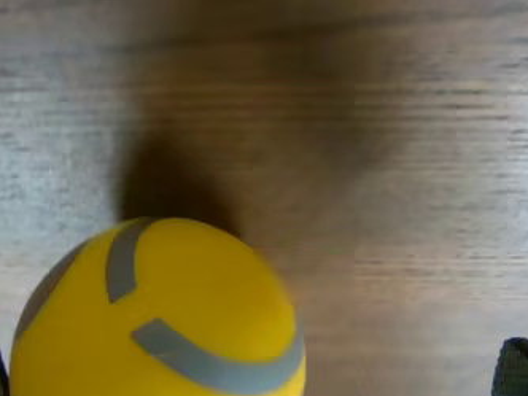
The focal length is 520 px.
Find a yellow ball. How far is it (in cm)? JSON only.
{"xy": [159, 368], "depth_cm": 8.3}
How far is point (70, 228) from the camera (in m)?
0.13
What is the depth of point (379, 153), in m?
0.11
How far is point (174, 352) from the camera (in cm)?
8.4
